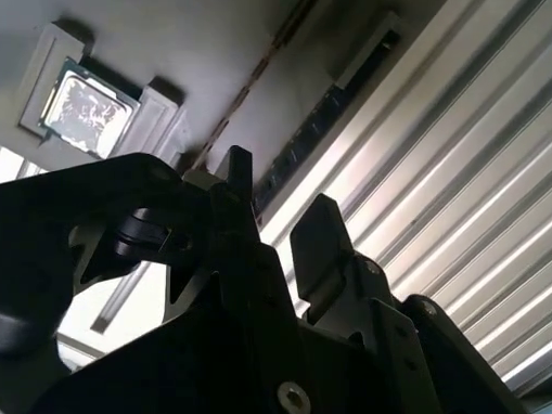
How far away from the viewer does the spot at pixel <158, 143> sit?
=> 20.9 cm.
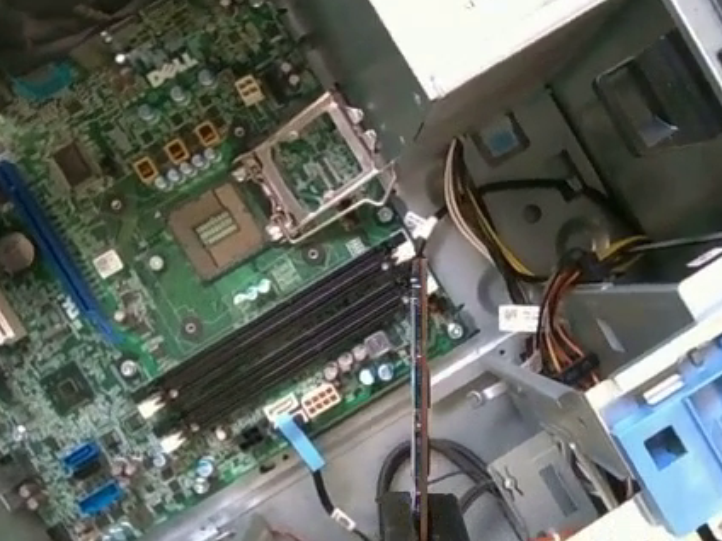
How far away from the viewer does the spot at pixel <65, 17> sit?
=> 28.9 cm.
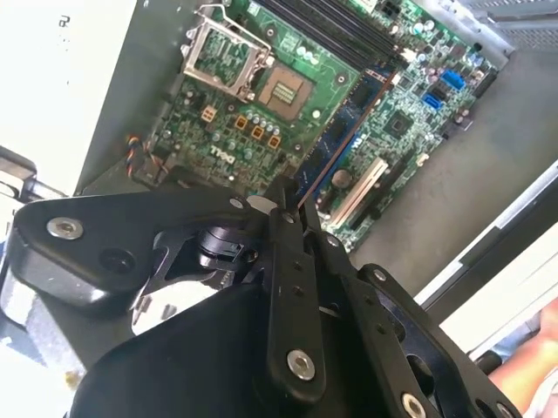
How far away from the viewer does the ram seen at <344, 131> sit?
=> 13.4 cm.
